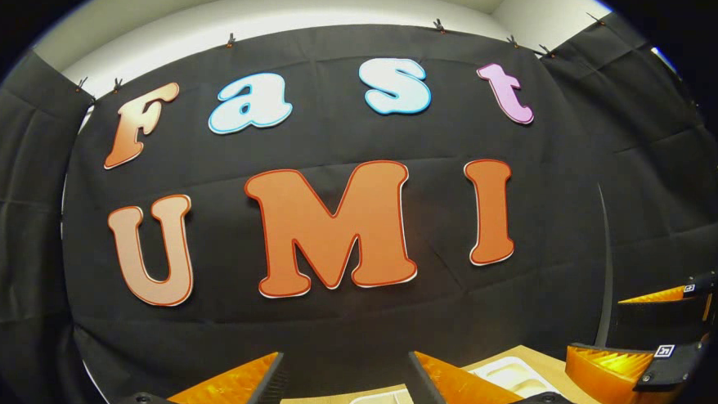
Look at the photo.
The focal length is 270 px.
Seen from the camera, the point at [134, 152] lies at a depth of 0.553 m.
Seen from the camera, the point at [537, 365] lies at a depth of 0.477 m.
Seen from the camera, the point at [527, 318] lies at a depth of 0.639 m.
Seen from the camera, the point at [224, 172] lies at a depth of 0.564 m.
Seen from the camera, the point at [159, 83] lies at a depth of 0.595 m.
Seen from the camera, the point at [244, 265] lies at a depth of 0.538 m.
